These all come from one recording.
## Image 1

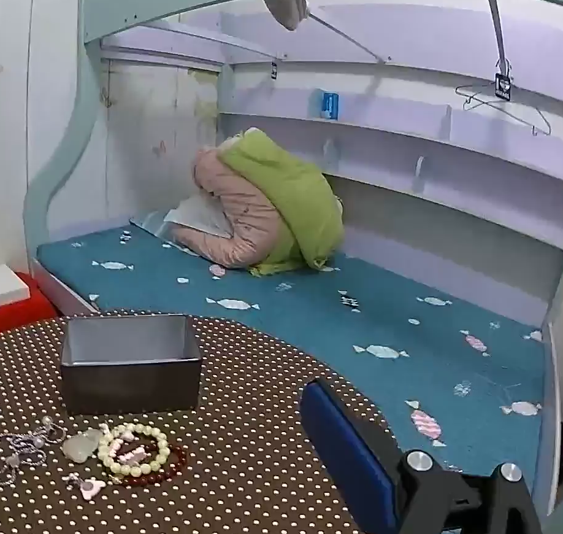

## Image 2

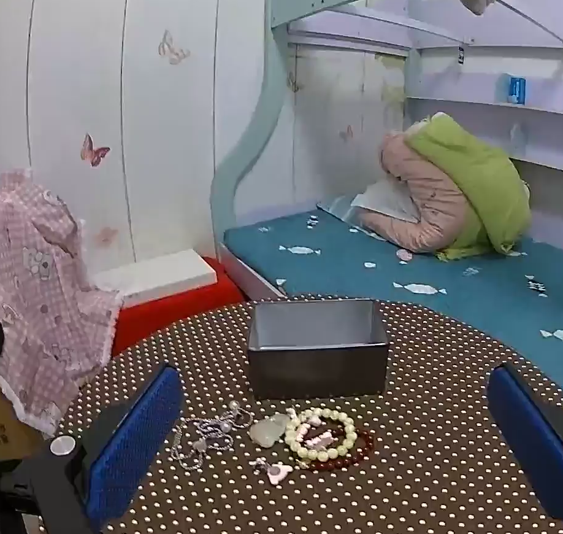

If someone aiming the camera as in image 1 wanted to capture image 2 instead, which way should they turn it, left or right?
left
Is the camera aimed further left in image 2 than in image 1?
yes
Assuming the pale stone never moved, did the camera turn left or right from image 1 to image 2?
left
